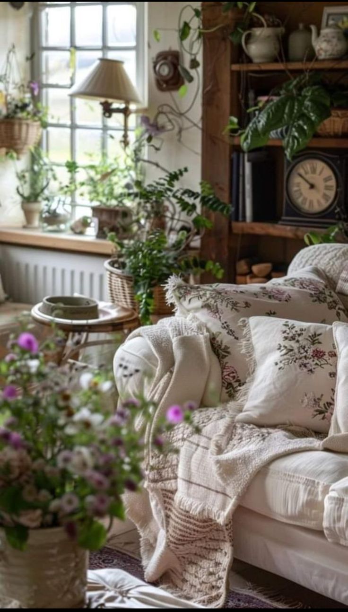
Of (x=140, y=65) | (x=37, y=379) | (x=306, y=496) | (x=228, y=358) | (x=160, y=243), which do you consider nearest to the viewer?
(x=37, y=379)

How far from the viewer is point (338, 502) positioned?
2.22 meters

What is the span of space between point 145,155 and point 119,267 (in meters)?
0.87

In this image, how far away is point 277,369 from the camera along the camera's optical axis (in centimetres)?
265

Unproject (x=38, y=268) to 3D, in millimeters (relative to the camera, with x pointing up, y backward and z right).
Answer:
(195, -4945, -703)

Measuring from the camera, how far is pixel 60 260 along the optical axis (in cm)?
483

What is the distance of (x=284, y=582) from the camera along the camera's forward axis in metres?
2.70

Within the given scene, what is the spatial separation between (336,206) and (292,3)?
921 millimetres

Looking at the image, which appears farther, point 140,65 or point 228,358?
point 140,65

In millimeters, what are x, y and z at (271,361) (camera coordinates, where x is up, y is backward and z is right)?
(-155, -2688, 274)

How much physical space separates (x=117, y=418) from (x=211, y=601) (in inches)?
47.0

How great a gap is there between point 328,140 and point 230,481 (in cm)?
187

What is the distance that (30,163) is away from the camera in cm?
517

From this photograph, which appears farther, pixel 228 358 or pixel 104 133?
pixel 104 133

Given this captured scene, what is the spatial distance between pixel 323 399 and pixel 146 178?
7.52 ft

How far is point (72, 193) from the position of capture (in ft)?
16.6

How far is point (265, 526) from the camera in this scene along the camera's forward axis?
95.5 inches

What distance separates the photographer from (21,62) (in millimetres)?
5047

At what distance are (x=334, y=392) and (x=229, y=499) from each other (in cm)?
43

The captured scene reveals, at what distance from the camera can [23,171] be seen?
201 inches

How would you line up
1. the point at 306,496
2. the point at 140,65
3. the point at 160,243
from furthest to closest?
the point at 140,65, the point at 160,243, the point at 306,496

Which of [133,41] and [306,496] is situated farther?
[133,41]

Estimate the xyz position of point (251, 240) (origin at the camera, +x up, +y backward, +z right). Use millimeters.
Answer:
(300, -4328, 353)
